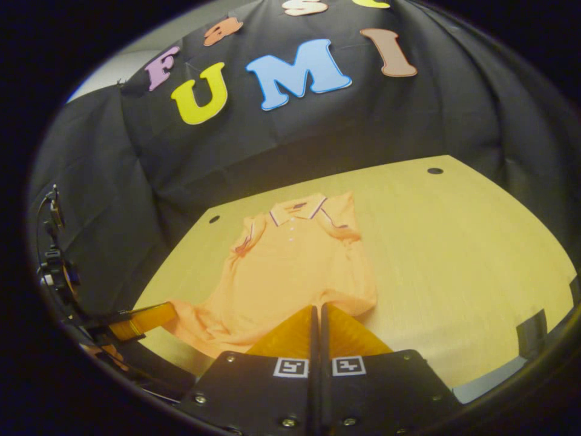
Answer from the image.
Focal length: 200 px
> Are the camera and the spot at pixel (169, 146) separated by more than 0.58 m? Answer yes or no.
Yes
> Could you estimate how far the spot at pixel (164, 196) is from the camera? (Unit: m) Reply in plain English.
I'd say 0.900 m.
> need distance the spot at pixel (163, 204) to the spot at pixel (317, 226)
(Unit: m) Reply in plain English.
The distance is about 0.930 m.
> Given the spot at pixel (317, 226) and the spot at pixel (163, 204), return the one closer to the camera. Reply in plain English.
It looks like the spot at pixel (317, 226) is nearer.
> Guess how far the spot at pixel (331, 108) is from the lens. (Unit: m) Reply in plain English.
The spot at pixel (331, 108) sits about 0.549 m away.
